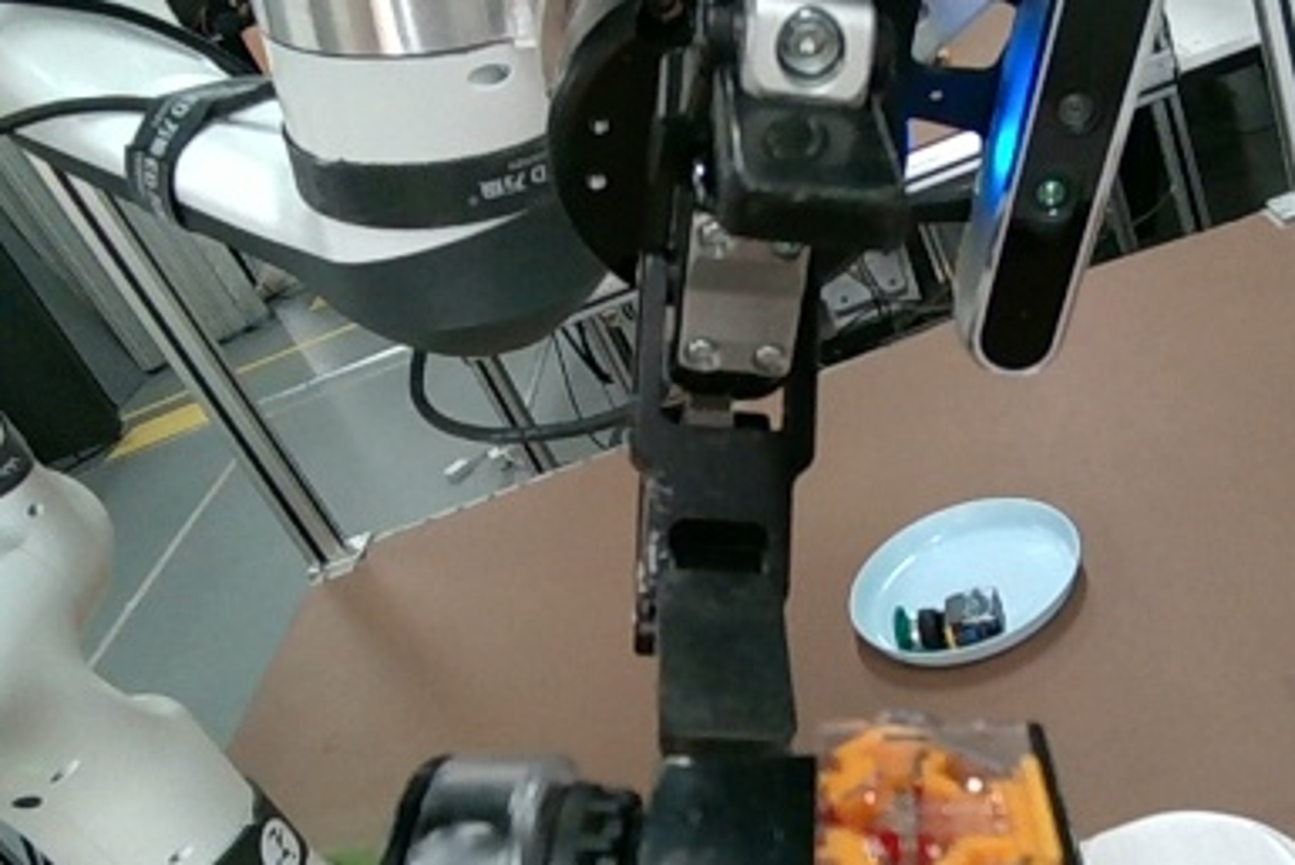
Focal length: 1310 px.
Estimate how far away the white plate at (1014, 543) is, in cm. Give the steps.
True size ~ 18.0 cm
Edge pixels: (853, 621), (1079, 546)
Size in pixels = sqrt((1079 - 853)**2 + (621 - 546)**2) = 238 px
Depth = focal length * true size / size in pixels = 1310 * 18.0 / 238 = 99.1 cm
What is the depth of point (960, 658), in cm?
92.2
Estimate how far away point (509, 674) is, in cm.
113.5
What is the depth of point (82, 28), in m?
0.438
